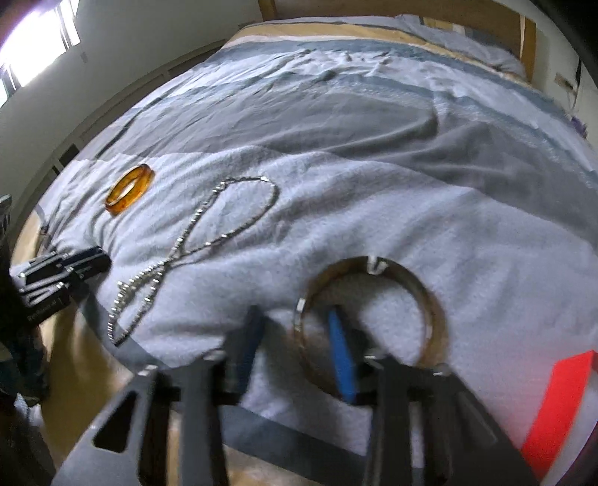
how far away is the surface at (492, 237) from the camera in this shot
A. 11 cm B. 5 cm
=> A.
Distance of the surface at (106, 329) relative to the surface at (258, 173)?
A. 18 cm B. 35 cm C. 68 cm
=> A.
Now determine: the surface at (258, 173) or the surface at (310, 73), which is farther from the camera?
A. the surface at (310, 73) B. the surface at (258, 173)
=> A.
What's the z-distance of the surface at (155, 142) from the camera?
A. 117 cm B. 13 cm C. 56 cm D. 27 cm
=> D.
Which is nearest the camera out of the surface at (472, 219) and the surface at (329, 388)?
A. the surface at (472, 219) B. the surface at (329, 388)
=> B.
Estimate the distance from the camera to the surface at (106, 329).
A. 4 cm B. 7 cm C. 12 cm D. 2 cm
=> C.
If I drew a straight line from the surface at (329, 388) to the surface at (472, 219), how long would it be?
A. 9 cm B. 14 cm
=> B.
